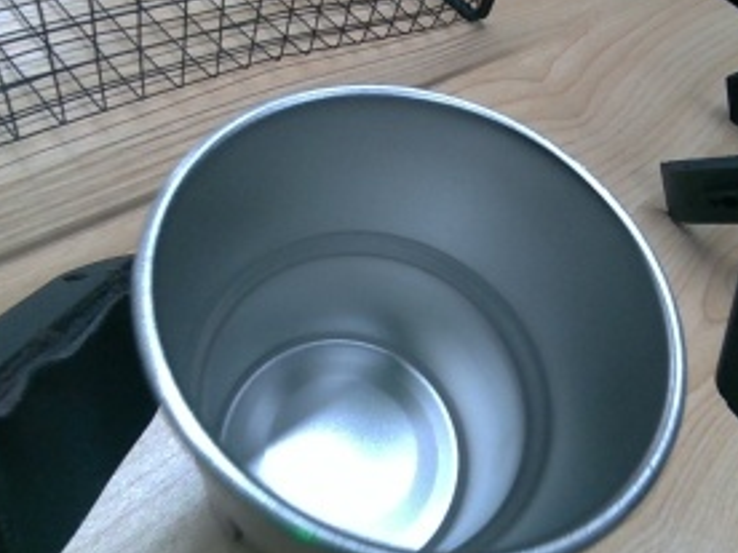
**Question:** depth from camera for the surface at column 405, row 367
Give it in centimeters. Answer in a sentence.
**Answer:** It's roughly 15.4 cm from the lens.

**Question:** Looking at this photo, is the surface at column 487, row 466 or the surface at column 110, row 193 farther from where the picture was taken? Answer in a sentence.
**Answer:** That's the surface at column 110, row 193.

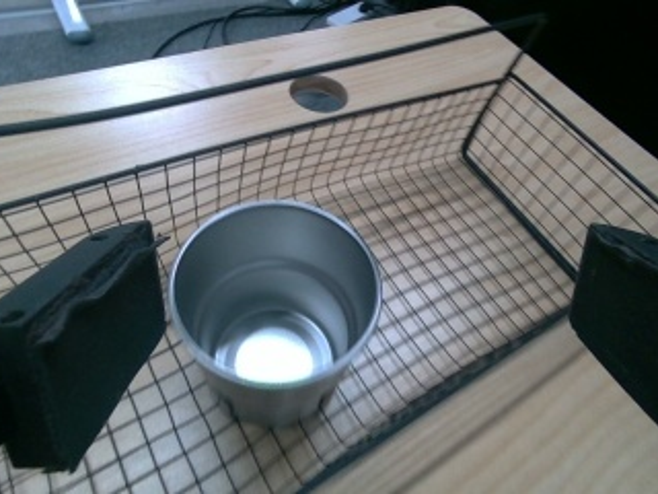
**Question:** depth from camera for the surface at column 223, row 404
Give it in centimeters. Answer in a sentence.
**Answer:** It's roughly 21.8 cm from the lens.

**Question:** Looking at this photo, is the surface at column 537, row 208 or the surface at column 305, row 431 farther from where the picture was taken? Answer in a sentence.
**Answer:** That's the surface at column 537, row 208.

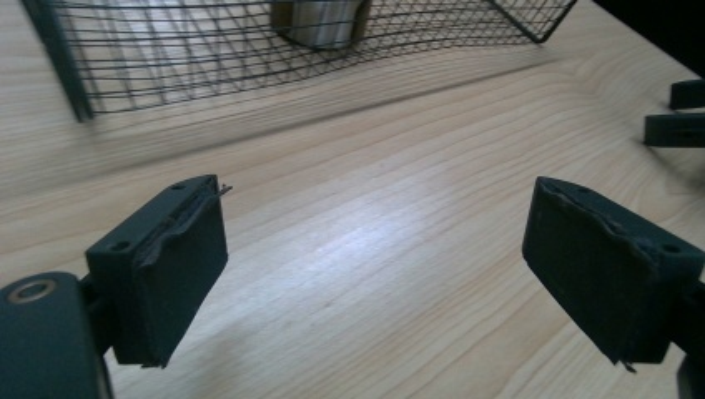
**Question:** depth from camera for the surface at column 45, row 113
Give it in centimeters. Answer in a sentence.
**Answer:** It's roughly 16.6 cm from the lens.

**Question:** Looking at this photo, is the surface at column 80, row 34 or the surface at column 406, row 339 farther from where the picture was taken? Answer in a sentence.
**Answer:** That's the surface at column 80, row 34.

